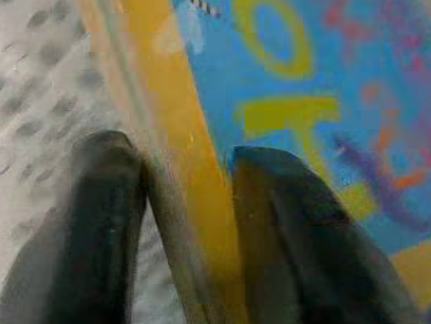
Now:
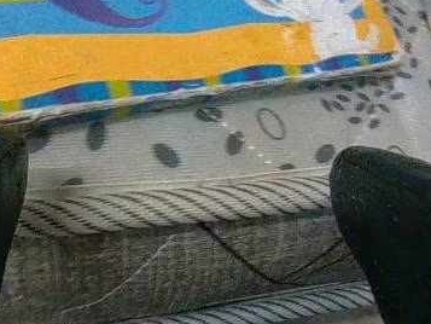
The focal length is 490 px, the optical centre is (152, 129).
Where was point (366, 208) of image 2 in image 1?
on the gripper
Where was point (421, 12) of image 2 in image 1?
out of view
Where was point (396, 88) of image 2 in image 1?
out of view
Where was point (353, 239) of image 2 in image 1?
on the gripper
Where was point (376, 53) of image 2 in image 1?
out of view
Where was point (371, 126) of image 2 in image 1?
out of view
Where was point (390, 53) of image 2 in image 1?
out of view
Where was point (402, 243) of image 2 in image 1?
on the gripper
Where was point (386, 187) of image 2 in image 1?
on the gripper
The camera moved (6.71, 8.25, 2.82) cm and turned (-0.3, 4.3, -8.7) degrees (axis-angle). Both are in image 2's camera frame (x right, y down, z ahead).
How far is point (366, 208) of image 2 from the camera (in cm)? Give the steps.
Match in image 1: it moves with the camera, so can't triangulate
Estimated depth ≈ 8.9 cm
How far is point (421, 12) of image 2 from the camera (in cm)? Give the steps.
Match in image 1: out of view, so can't triangulate
Estimated depth ≈ 18.6 cm
